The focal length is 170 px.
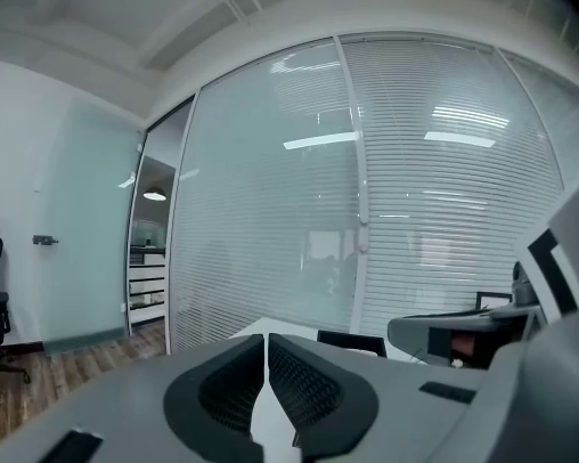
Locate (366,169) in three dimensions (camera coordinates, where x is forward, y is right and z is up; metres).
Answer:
(0.678, 0.317, 0.255)

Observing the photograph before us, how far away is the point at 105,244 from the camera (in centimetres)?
115.7

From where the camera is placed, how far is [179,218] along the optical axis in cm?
102.1

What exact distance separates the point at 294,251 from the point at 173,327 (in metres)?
1.068

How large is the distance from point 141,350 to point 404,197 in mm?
2400

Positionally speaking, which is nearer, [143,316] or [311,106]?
[311,106]

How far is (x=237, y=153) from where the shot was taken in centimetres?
91.0

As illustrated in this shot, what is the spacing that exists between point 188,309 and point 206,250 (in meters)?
0.431

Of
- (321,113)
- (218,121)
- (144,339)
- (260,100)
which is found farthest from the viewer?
(144,339)

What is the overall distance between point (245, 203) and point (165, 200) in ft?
5.810

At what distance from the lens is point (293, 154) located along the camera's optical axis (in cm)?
79.3

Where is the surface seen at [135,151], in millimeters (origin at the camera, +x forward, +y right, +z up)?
(1418, -1704, 977)

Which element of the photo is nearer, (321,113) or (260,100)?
(321,113)

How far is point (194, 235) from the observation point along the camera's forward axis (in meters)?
0.952

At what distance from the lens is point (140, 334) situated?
1384 mm

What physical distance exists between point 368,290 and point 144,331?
8.131 feet

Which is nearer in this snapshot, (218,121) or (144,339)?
(218,121)

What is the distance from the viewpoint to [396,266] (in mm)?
605

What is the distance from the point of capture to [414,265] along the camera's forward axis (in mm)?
585

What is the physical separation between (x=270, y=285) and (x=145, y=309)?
211.5cm

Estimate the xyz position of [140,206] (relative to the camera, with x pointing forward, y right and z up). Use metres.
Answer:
(1.592, -1.738, 0.334)

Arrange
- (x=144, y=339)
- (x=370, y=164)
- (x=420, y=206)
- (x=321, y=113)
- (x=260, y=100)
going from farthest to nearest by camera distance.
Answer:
1. (x=144, y=339)
2. (x=260, y=100)
3. (x=321, y=113)
4. (x=370, y=164)
5. (x=420, y=206)

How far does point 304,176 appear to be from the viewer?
0.762 meters
